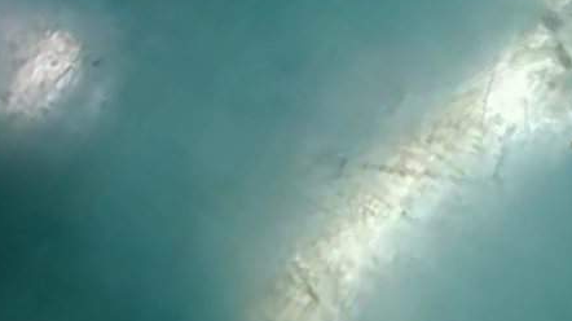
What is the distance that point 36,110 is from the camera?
0.845ft

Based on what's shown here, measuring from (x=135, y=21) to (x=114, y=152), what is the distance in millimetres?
43

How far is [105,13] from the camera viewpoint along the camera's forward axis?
0.266 metres

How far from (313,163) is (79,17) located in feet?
0.287

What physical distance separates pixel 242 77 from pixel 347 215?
0.174ft

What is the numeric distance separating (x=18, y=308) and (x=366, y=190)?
0.108 meters

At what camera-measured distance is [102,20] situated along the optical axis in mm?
265

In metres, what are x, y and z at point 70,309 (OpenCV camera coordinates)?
(-0.063, 0.044, 0.248)

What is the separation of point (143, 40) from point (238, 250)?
0.072 metres

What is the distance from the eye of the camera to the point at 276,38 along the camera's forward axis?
26.5 centimetres

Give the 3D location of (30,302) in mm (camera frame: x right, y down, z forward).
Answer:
(-74, 41, 247)

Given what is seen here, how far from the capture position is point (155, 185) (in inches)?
10.04

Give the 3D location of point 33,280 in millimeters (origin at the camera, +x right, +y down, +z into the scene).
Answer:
(-74, 35, 248)

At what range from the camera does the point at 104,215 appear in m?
0.253

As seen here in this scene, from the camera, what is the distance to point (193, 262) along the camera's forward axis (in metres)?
0.253

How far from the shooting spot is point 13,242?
24.9 centimetres

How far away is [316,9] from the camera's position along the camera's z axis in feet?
0.889
